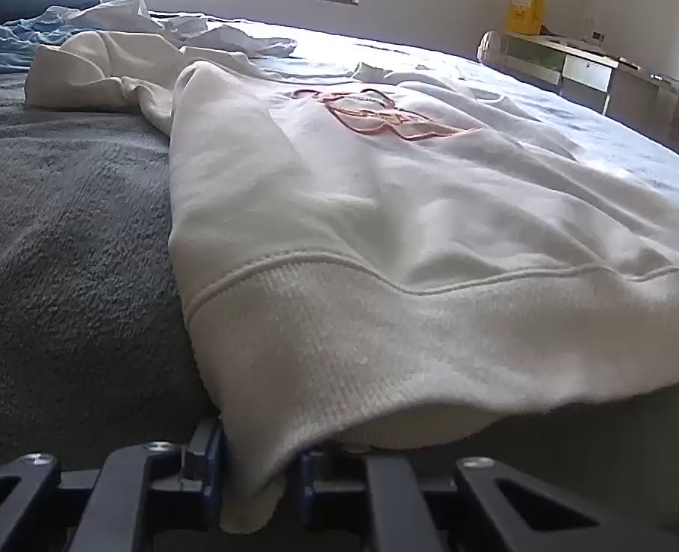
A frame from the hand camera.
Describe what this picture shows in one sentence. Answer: A black gripper is at the hem of a white sweatshirt with a reddish design, laid out on a grey, fuzzy surface in a room with furniture in the background.
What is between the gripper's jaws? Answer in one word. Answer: Sweatshirt
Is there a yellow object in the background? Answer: Yes, near the top right.
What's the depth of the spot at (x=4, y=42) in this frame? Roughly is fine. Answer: 56 cm.
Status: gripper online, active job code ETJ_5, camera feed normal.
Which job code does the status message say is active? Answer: The active job code is ETJ_5.
